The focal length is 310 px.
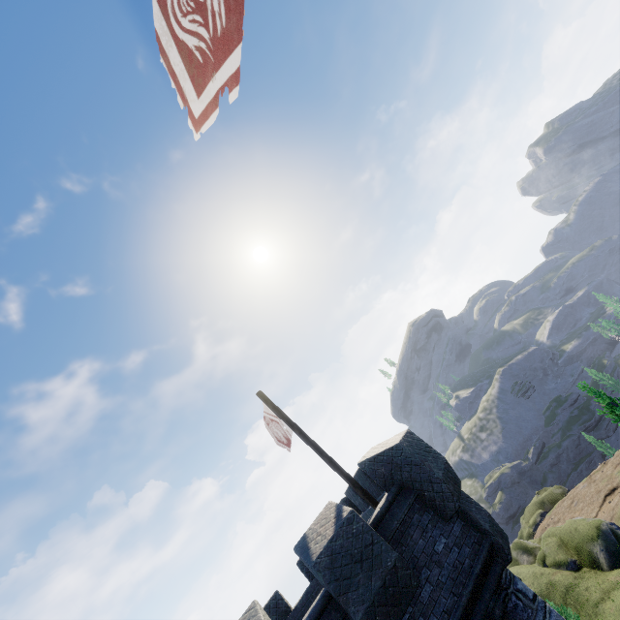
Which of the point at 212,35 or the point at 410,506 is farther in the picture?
the point at 410,506

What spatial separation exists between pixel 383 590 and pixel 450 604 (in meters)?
1.53

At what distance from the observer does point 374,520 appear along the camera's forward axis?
280 inches

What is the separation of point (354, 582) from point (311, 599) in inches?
414

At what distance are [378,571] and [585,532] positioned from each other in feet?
140

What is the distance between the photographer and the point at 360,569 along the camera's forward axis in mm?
6125

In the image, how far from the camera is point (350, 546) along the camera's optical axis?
20.8 ft

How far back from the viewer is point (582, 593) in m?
29.8

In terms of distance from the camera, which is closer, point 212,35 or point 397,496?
point 212,35

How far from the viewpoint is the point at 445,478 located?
24.2 feet

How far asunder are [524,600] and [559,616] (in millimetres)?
744

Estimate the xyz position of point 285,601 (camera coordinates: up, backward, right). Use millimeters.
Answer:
(-12817, -13648, -1088)

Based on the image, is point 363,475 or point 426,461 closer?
point 426,461

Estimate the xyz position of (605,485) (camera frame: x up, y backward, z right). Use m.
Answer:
(-27.40, -48.31, 46.12)

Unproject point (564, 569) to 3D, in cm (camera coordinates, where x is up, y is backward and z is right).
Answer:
(-2787, -3334, 2735)

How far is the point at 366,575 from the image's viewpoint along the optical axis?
6059 mm

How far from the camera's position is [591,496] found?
1949 inches

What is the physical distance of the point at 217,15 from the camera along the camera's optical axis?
2.62m

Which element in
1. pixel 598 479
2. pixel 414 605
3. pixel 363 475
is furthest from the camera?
pixel 598 479

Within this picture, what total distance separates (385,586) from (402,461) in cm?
245

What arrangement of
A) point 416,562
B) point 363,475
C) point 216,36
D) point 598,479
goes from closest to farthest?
point 216,36
point 416,562
point 363,475
point 598,479

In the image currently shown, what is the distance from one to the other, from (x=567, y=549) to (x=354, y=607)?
148 feet

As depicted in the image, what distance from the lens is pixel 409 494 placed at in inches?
293
